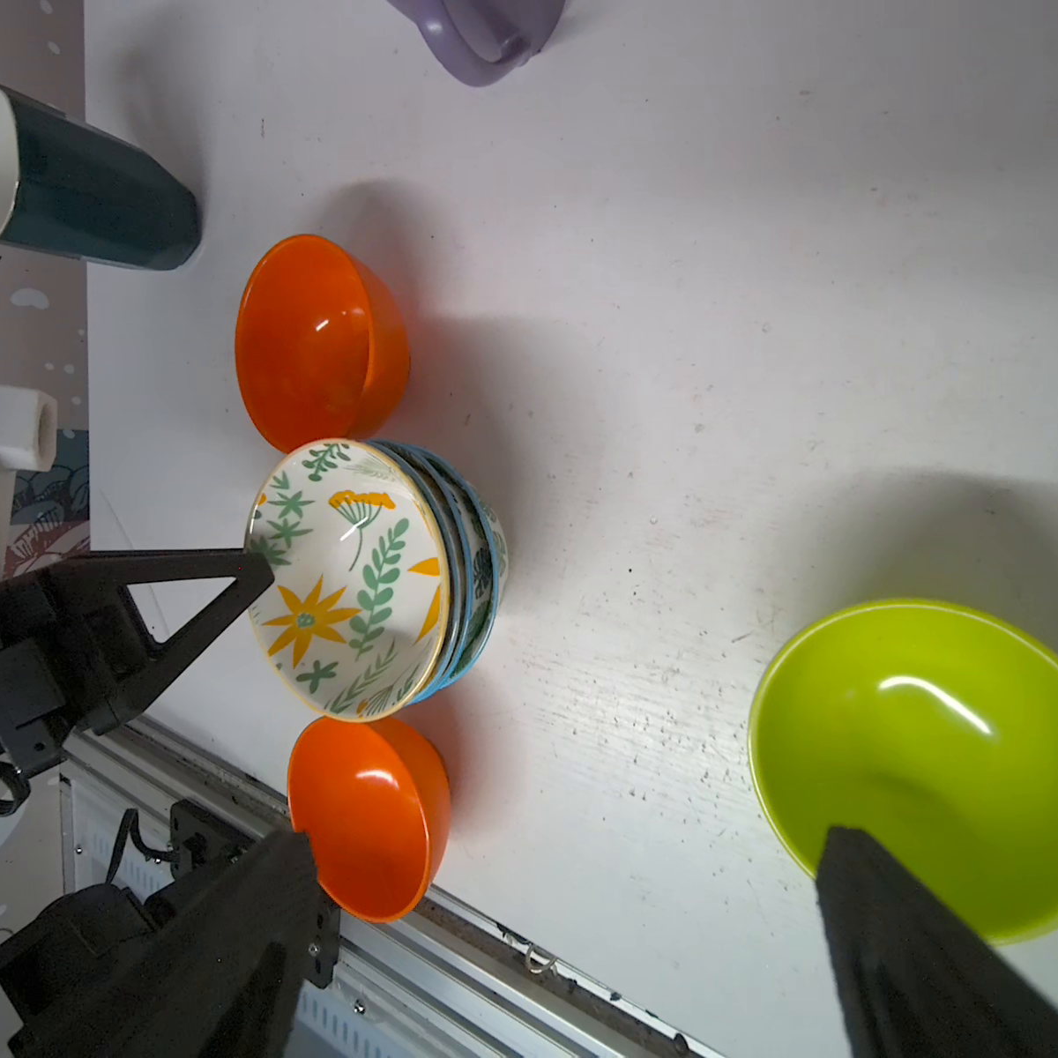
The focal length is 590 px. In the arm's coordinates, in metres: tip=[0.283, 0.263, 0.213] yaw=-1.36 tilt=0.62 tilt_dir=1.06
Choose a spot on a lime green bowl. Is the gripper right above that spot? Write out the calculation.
Lime green bowl: pixel (935, 762)
Spot straight below the gripper: (773, 615)
Offset right in the picture ≈ 0.065 m
Offset up in the picture ≈ -0.047 m
Picture right, in the arm's axes = (cos(yaw), sin(yaw)) = (cos(-1.36), sin(-1.36)) = (0.209, -0.978)
Picture up, in the arm's axes = (-sin(yaw), cos(yaw)) = (0.978, 0.209)
Move = offset right × picture right + offset up × picture up = 0.065 × (0.209, -0.978) + (-0.047) × (0.978, 0.209) = (-0.032, -0.073) m
Target = tip + move = (0.283, 0.263) + (-0.032, -0.073) = (0.251, 0.190) m
Length of the move = √((-0.032)² + (-0.073)²) = 0.080 m
Lined up (within 0.02 m)? 0.080 ≥ 0.02, so no
